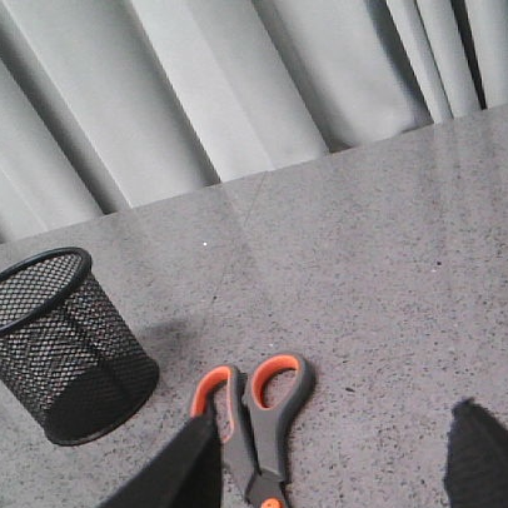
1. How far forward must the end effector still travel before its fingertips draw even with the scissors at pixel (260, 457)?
168 millimetres
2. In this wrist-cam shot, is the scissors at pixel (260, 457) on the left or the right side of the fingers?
left
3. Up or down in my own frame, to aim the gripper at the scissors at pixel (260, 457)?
down
